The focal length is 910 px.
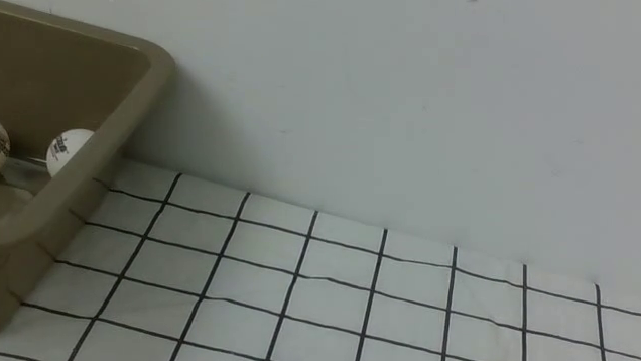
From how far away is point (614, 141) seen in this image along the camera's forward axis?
1.783 feet

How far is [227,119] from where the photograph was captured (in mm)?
592

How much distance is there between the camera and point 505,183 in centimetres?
57.3

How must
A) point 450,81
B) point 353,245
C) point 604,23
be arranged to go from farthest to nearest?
point 353,245, point 450,81, point 604,23

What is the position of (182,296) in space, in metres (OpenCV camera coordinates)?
(-0.078, 0.066, 0.520)

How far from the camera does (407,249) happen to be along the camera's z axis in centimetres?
59.4

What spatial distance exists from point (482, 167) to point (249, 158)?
0.498ft

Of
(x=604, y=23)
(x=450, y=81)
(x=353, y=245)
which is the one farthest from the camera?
(x=353, y=245)

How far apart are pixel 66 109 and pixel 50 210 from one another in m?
0.182

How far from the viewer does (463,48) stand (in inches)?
20.98

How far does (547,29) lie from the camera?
1.696 feet

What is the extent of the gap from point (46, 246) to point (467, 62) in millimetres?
258

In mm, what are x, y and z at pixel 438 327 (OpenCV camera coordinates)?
(70, 87, 535)

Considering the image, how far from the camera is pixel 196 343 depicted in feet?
1.608

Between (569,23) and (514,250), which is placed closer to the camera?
(569,23)

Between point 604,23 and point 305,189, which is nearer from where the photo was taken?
point 604,23

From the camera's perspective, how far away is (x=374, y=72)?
0.553m

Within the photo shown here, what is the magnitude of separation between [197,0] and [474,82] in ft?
0.560

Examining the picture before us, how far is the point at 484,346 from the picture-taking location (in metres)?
0.527

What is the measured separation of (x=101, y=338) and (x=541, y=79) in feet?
0.940

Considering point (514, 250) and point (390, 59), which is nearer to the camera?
point (390, 59)

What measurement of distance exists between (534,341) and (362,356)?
111mm

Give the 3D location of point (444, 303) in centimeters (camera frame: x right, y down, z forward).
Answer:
(7.6, 7.5, 55.4)
